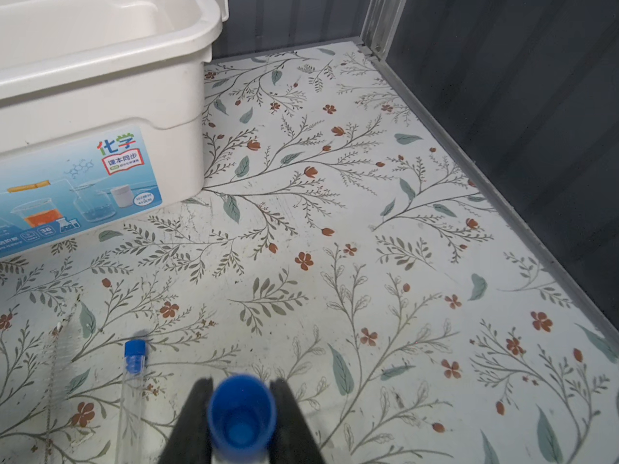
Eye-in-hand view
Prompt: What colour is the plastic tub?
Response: White

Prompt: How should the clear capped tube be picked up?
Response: Grip it gently around its body so it doesn't crack or slip.

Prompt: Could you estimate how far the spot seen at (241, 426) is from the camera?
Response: 79 millimetres, roughly.

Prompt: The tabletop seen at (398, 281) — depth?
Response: Around 316 millimetres.

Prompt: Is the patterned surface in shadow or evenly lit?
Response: Evenly

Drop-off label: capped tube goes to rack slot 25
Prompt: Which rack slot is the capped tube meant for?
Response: The capped tube is meant for rack slot 25.

